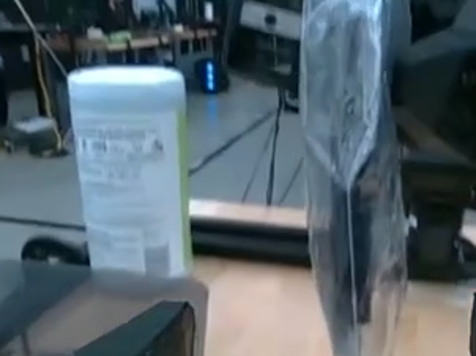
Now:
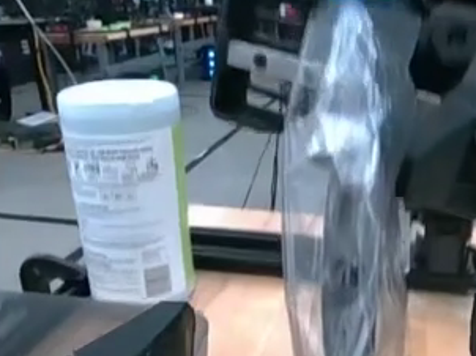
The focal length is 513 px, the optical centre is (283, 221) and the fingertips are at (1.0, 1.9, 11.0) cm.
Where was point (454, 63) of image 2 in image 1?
[445, 17]
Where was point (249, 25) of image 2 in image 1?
out of view
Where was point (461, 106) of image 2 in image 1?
[450, 41]
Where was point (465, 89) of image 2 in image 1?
[454, 29]
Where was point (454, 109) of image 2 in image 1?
[444, 42]
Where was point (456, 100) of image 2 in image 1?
[446, 36]
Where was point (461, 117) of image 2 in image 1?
[450, 47]
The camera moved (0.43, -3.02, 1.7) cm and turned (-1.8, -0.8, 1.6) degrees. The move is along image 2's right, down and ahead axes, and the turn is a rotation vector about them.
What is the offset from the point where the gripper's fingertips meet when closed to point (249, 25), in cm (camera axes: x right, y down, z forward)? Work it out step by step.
Match in image 1: out of view, so can't triangulate
Estimated depth ~ 20.9 cm
Right of the camera = (x - centre x) * depth / focal length = (249 - 283) * 20.9 / 513 = -1.4 cm
Down from the camera = (y - centre y) * depth / focal length = (25 - 221) * 20.9 / 513 = -8.0 cm
Offset = (right, down, depth) - fingertips = (-1.4, -8.0, 20.9) - (1.0, 1.9, 11.0) = (-2.4, -9.9, 9.9) cm
Between the fingers? no
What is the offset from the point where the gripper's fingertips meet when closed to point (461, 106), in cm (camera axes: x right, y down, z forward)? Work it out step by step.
Match in image 1: (450, 41)
Lens distortion: small
Corrected for the turn = (450, 41) rotated by (1.8, 0.8, -1.6) degrees = (455, 17)
Parallax in y = 17 - 106 = -89 px
Pixels from centre = 17 - 221 = -204 px
Depth = (focal length * move down - pixels from centre * move ahead) / parallax = (513 * (-3.02) - (-204) * 1.7) / (-89) = (-1549.26 - (-346.8)) / (-89) = -1202.46 / (-89) = 13.5 cm
Right of the camera = (x - centre x) * depth / focal length = (461 - 283) * 13.5 / 513 = 4.7 cm
Down from the camera = (y - centre y) * depth / focal length = (106 - 221) * 13.5 / 513 = -3.0 cm
Offset = (right, down, depth) - fingertips = (4.7, -3.0, 13.5) - (1.0, 1.9, 11.0) = (3.7, -4.9, 2.5) cm
Between the fingers? no
